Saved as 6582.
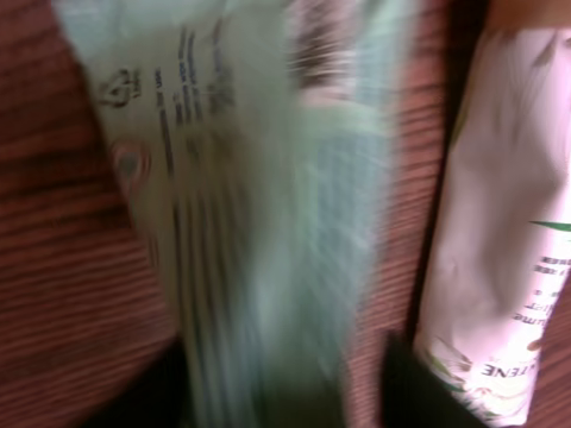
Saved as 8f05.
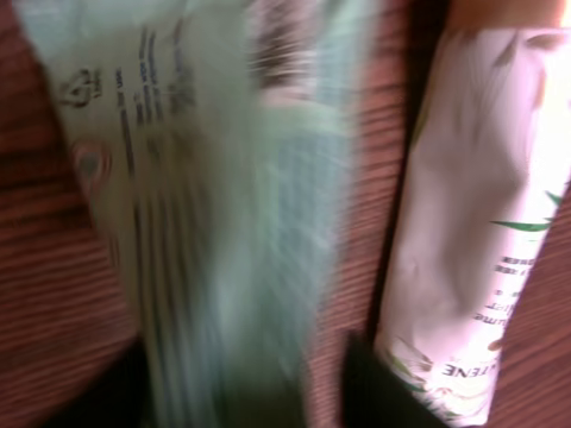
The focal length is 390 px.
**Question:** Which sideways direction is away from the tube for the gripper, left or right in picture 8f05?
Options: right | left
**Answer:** left

